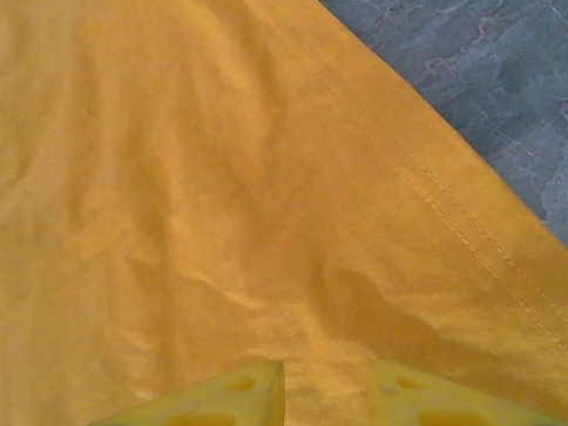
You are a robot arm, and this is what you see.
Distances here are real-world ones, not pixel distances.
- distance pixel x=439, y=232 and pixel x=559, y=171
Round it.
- 4 cm
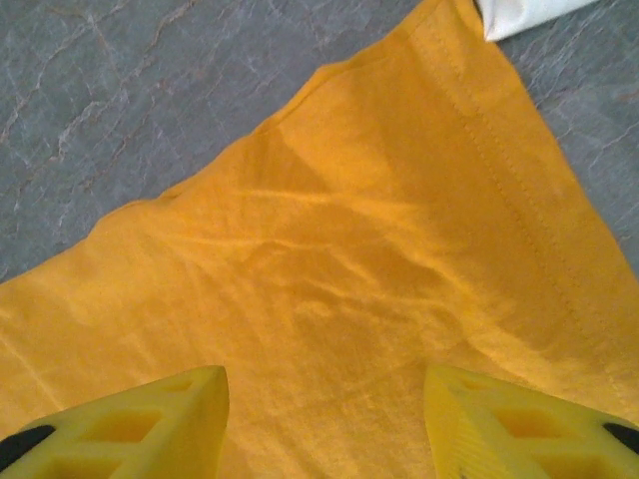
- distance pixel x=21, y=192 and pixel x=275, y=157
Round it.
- 16 cm
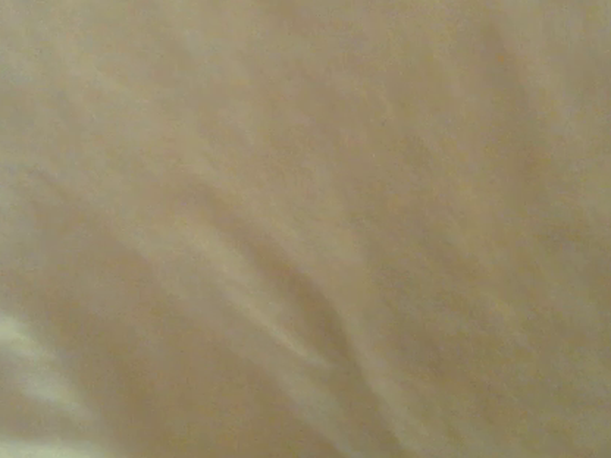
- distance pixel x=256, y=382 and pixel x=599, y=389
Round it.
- 7 cm
